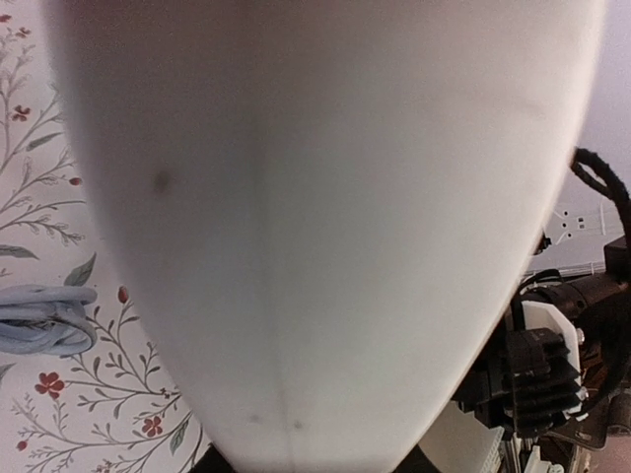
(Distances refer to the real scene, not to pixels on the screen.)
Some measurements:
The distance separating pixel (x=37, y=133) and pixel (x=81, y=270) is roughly 102 mm.
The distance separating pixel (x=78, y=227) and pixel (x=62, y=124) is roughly 76 mm.
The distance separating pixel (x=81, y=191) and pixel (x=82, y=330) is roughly 96 mm.
